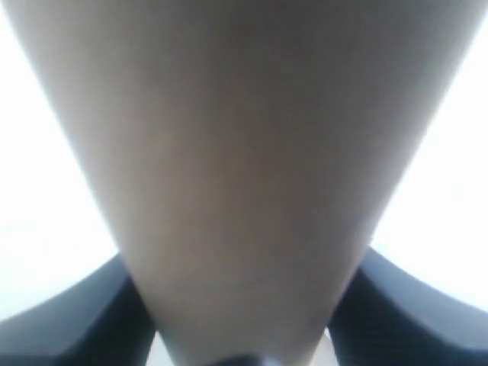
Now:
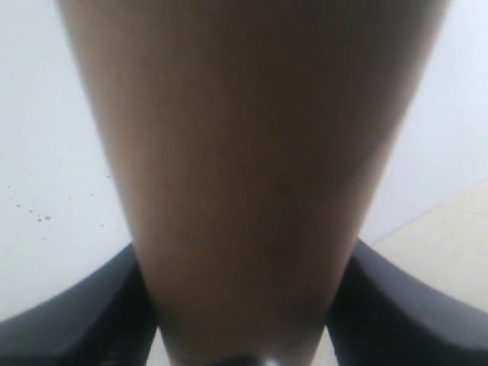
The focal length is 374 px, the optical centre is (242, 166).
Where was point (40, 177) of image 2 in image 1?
out of view
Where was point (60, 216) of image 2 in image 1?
out of view
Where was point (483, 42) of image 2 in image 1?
out of view
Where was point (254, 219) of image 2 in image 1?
moved
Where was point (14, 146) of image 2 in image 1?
out of view
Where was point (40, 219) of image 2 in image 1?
out of view
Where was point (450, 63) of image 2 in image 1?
out of view
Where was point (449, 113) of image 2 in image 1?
out of view
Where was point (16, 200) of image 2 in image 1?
out of view
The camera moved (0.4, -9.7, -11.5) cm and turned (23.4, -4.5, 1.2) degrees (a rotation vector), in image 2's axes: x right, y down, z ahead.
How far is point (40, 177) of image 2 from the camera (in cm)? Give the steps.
Match in image 1: out of view, so can't triangulate
Depth: about 48.6 cm
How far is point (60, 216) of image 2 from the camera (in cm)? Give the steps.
Match in image 1: out of view, so can't triangulate
Depth: about 50.8 cm
